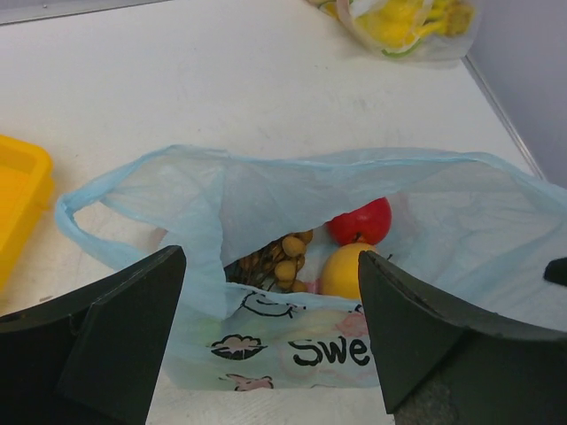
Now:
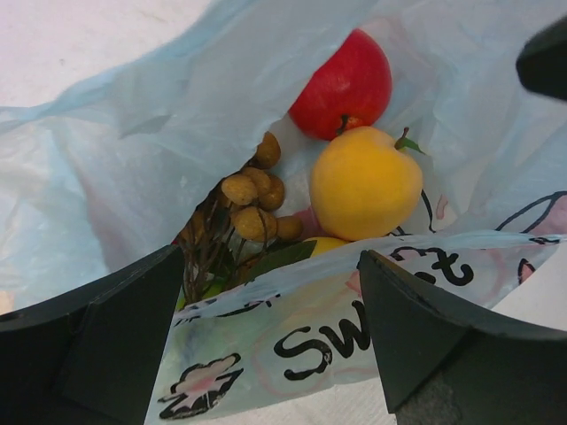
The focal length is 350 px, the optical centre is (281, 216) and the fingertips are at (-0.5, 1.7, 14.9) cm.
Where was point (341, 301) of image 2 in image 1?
[331, 334]
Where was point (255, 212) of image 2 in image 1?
[294, 264]
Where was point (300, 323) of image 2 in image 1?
[305, 337]
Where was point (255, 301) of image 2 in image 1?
[292, 304]
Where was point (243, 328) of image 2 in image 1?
[269, 325]
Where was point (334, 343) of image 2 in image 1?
[325, 351]
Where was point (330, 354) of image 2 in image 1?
[321, 357]
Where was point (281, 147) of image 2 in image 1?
[313, 237]
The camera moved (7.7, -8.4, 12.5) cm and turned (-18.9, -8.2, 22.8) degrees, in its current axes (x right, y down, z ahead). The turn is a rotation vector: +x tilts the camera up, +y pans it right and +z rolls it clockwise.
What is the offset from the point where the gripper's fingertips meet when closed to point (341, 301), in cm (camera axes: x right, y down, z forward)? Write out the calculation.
Match in image 1: (331, 334)
Lens distortion: small
With the camera's turn undone = (331, 334) rotated by (18.9, 8.2, -22.8) degrees = (399, 181)
Shift in y = 181 - 301 = -120 px
Pixels from centre = 181 - 216 = -35 px
Depth = (focal length * move down - pixels from centre * move ahead) / shift = (350 * (-8.4) - (-35) * 12.5) / (-120) = (-2940 - (-437.5)) / (-120) = -2502.5 / (-120) = 20.9 cm
Right of the camera = (x - centre x) * depth / focal length = (341 - 281) * 20.9 / 350 = 3.6 cm
Down from the camera = (y - centre y) * depth / focal length = (301 - 216) * 20.9 / 350 = 5.1 cm
From the fingertips = (right, down, depth) - fingertips = (3.6, 5.1, 20.9) - (-0.5, 1.7, 14.9) = (4.1, 3.4, 6.0) cm
Between the fingers? no
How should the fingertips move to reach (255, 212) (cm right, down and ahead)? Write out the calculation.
Match in image 1: (294, 264)
Lens distortion: small
With the camera's turn undone = (294, 264) rotated by (18.9, 8.2, -22.8) degrees = (339, 131)
Shift in x = 339 - 255 = 84 px
Pixels from centre = 339 - 281 = 58 px
Depth = (focal length * move right - pixels from centre * move ahead) / shift = (350 * 7.7 - 58 * 12.5) / 84 = (2695 - 725) / 84 = 1970 / 84 = 23.5 cm
Right of the camera = (x - centre x) * depth / focal length = (255 - 281) * 23.5 / 350 = -1.7 cm
Down from the camera = (y - centre y) * depth / focal length = (212 - 216) * 23.5 / 350 = -0.3 cm
From the fingertips = (right, down, depth) - fingertips = (-1.7, -0.3, 23.5) - (-0.5, 1.7, 14.9) = (-1.2, -2.0, 8.6) cm
Between the fingers? no
